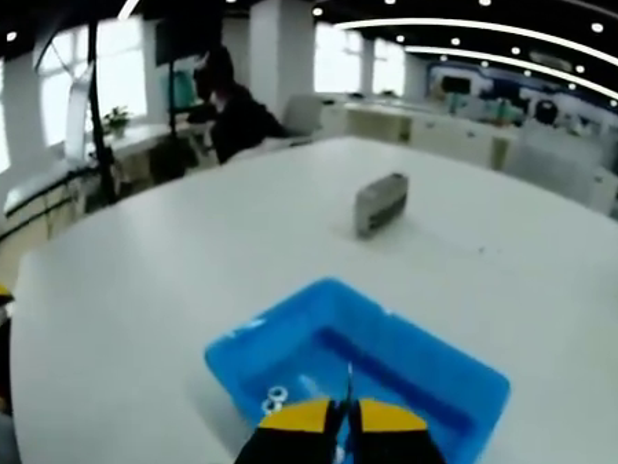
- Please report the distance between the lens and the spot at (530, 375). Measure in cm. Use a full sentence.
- Along the camera's viewing axis, the spot at (530, 375) is 18.5cm out.
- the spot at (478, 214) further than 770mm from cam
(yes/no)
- no
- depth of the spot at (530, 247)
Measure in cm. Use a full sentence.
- Looking through the camera, the spot at (530, 247) is about 37.7cm away.
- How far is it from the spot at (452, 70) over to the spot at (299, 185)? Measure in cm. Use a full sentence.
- The segment joining the spot at (452, 70) and the spot at (299, 185) has a length of 513.5cm.
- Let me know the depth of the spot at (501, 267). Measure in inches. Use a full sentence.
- The spot at (501, 267) is at a depth of 13.1in.
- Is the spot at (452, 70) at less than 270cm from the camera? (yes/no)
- no
